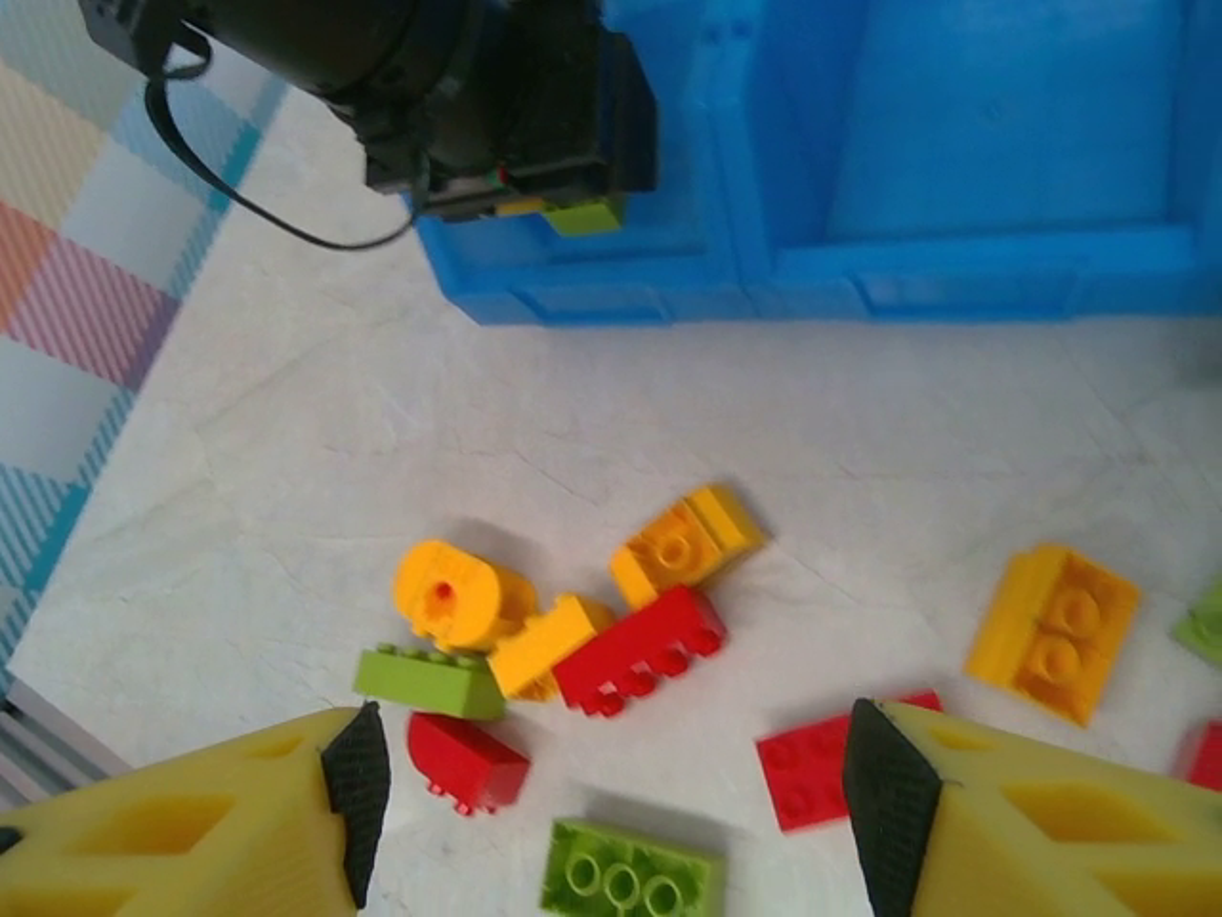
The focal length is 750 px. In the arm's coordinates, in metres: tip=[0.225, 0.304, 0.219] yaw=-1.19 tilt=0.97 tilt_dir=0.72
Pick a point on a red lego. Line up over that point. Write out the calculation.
Red lego: pixel (804, 759)
Where the gripper would land: (871, 780)
Error right in the image ≈ -0.018 m
Error up in the image ≈ 0.007 m
Image right, in the arm's axes = (cos(yaw), sin(yaw)) = (cos(-1.19), sin(-1.19)) = (0.372, -0.928)
Image up, in the arm's axes = (-sin(yaw), cos(yaw)) = (0.928, 0.372)
Move = error right × image right + error up × image up = -0.018 × (0.372, -0.928) + 0.007 × (0.928, 0.372) = (0.000, 0.019) m
New position = tip + move = (0.225, 0.304) + (0.000, 0.019) = (0.225, 0.323) m
Length of the move = √(0.000² + 0.019²) = 0.019 m
Lined up before moving (within 0.02 m)? 0.019 < 0.02, so yes
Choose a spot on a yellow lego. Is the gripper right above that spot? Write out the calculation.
Yellow lego: pixel (1054, 631)
Where the gripper would land: (871, 780)
Error right in the image ≈ 0.065 m
Error up in the image ≈ 0.041 m
Image right, in the arm's axes = (cos(yaw), sin(yaw)) = (cos(-1.19), sin(-1.19)) = (0.372, -0.928)
Image up, in the arm's axes = (-sin(yaw), cos(yaw)) = (0.928, 0.372)
Move = error right × image right + error up × image up = 0.065 × (0.372, -0.928) + 0.041 × (0.928, 0.372) = (0.062, -0.045) m
New position = tip + move = (0.225, 0.304) + (0.062, -0.045) = (0.287, 0.259) m
Length of the move = √(0.062² + (-0.045)²) = 0.077 m
Lined up (within 0.02 m)? 0.077 ≥ 0.02, so no
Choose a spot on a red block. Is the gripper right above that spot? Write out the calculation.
Red block: pixel (652, 648)
Where the gripper would land: (871, 780)
Error right in the image ≈ -0.068 m
Error up in the image ≈ 0.046 m
Image right, in the arm's axes = (cos(yaw), sin(yaw)) = (cos(-1.19), sin(-1.19)) = (0.372, -0.928)
Image up, in the arm's axes = (-sin(yaw), cos(yaw)) = (0.928, 0.372)
Move = error right × image right + error up × image up = -0.068 × (0.372, -0.928) + 0.046 × (0.928, 0.372) = (0.017, 0.080) m
New position = tip + move = (0.225, 0.304) + (0.017, 0.080) = (0.242, 0.384) m
Length of the move = √(0.017² + 0.080²) = 0.082 m
Lined up (within 0.02 m)? 0.082 ≥ 0.02, so no
